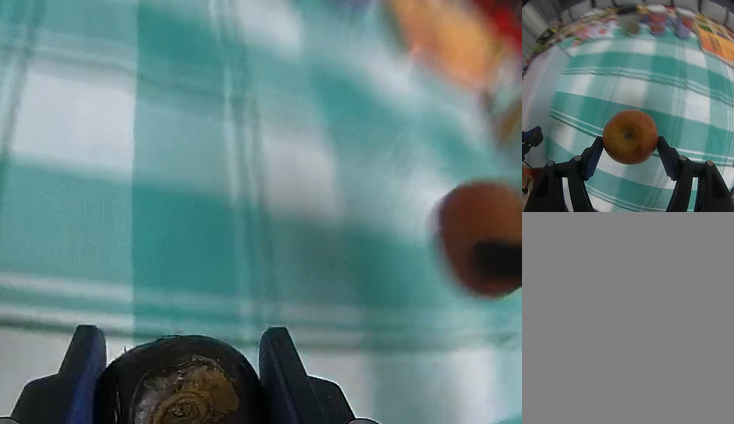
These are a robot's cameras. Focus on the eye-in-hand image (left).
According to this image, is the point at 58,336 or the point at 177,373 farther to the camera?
the point at 58,336

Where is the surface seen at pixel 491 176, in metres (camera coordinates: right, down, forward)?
(0.297, -0.045, 0.563)

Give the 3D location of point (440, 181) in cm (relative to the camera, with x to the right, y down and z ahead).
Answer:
(19.0, -3.1, 48.1)

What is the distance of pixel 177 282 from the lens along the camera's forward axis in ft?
0.89

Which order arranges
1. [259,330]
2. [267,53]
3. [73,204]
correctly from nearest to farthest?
[73,204] < [259,330] < [267,53]

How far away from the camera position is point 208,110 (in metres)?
0.34

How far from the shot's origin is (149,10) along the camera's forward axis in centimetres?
36.2

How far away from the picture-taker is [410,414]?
1.068ft

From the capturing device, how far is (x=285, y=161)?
36.3 centimetres

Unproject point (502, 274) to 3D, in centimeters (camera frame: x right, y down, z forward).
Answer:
(12.6, 3.1, 22.5)

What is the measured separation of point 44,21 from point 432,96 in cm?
45.5

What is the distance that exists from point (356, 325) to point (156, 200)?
16.5 centimetres

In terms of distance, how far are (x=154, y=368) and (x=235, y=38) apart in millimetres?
357

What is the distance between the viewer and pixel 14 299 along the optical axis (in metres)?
0.21

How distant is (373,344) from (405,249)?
0.10 metres

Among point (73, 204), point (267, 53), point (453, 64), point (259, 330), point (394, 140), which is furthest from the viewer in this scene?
point (453, 64)

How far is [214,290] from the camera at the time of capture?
28.2 centimetres

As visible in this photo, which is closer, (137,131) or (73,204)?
(73,204)

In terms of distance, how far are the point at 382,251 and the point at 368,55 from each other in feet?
0.81

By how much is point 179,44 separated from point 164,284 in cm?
19.9

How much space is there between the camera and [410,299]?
14.83 inches

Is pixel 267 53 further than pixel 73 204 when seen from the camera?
Yes

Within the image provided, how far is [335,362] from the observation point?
0.31 metres
